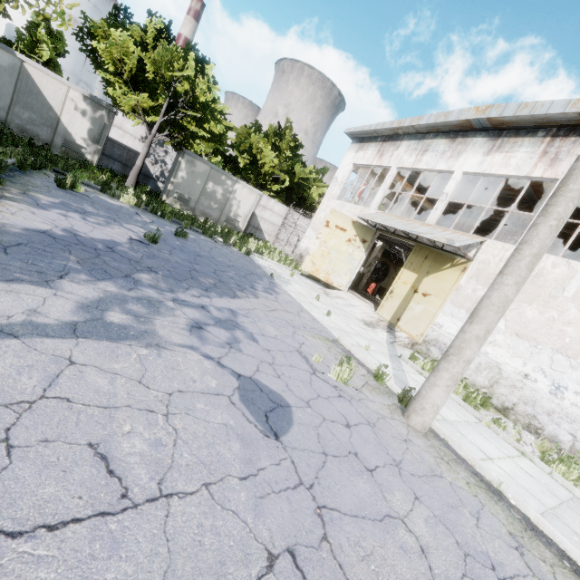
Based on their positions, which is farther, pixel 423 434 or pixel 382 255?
pixel 382 255

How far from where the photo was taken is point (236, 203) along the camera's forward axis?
1941 cm

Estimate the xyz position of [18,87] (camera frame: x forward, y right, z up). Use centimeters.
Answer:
(1309, -1225, 914)

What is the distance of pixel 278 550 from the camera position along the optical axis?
2188 millimetres

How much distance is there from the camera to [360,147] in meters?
19.6

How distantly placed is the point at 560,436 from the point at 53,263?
13.0m

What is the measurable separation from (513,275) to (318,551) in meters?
4.88

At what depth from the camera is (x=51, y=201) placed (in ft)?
24.3

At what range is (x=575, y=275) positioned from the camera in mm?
9133

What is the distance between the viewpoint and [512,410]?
9375 mm

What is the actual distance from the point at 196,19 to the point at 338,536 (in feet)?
308

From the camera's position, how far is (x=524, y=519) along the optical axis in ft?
14.0

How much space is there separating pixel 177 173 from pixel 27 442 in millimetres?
17788

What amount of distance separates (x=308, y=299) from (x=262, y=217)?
1466 centimetres

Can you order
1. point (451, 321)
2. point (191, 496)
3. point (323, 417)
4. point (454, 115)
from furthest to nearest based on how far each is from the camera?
1. point (454, 115)
2. point (451, 321)
3. point (323, 417)
4. point (191, 496)

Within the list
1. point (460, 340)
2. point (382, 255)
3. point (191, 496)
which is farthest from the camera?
point (382, 255)

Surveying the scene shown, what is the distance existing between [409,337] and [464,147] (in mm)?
9211

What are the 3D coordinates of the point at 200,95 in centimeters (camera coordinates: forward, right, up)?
(1481, -456, 993)

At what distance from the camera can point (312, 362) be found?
572cm

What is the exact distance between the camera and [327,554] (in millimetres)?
2344

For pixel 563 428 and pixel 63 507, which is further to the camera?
pixel 563 428

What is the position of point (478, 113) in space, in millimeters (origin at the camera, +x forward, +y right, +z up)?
(12688, 8267, 7712)

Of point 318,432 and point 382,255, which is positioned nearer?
point 318,432
